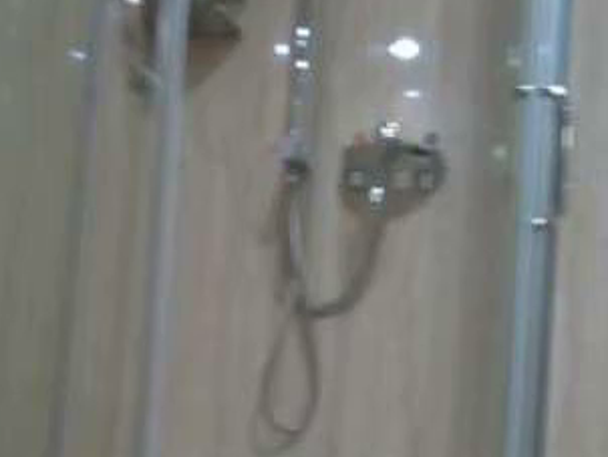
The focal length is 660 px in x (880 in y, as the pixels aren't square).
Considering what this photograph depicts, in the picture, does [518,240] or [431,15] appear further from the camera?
[431,15]

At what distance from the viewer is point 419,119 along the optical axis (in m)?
1.361

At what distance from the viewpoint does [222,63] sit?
1.460 meters

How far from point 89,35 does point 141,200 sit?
0.132 meters

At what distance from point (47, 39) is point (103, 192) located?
13.9 centimetres

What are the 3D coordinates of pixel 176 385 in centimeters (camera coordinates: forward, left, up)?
(127.1, 25.6, -23.2)

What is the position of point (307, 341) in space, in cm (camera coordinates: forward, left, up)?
(130.7, -0.4, -16.8)

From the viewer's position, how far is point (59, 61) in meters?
0.638

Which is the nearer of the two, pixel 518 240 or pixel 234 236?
pixel 518 240

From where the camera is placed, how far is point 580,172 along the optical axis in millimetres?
1250

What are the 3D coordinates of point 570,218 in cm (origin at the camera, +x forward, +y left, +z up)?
(122.8, -46.9, 1.0)

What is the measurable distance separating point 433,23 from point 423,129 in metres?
0.167

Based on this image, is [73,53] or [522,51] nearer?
[73,53]

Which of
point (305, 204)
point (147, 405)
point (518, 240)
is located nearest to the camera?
point (147, 405)

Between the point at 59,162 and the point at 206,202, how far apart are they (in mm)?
789

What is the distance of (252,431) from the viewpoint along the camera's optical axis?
4.226ft

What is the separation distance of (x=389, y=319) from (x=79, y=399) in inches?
31.73

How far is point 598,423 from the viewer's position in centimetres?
119.0

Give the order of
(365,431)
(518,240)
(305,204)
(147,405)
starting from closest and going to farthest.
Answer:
(147,405) → (518,240) → (365,431) → (305,204)

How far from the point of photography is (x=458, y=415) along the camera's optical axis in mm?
1231

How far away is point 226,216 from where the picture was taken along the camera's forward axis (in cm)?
139.1

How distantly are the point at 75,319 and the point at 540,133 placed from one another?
64.3cm

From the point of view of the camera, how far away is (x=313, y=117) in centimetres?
139.9
